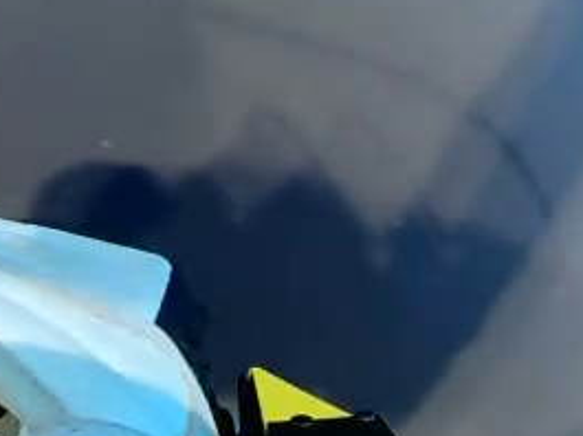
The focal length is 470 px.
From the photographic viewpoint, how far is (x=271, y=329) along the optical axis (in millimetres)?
231

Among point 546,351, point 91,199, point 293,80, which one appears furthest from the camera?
point 546,351

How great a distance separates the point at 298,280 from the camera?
0.24m

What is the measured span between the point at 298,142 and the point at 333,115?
0.085ft

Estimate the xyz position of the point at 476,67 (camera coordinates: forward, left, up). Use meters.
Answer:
(0.280, -0.125, 0.096)

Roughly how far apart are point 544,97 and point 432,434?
0.24 meters

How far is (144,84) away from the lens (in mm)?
218

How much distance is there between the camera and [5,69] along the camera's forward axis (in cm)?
19.7

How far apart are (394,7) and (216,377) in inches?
9.31

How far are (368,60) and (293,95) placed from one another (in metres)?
0.05

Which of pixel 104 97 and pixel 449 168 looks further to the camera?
pixel 449 168

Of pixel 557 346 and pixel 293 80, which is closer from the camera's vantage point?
pixel 293 80

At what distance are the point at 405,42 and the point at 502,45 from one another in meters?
0.09

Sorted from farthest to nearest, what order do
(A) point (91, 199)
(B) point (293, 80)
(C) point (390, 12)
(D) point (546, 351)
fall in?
(D) point (546, 351)
(C) point (390, 12)
(B) point (293, 80)
(A) point (91, 199)

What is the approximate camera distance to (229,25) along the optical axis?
233 mm

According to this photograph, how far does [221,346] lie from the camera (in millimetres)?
223

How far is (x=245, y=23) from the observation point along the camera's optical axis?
0.24 meters

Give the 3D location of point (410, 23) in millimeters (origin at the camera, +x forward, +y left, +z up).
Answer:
(267, -78, 119)

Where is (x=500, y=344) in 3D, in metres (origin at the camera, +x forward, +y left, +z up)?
(0.275, -0.138, -0.082)

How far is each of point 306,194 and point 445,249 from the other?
0.09 meters

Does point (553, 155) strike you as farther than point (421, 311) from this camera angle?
Yes

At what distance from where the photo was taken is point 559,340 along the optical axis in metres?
0.29

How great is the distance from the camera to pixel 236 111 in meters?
0.23
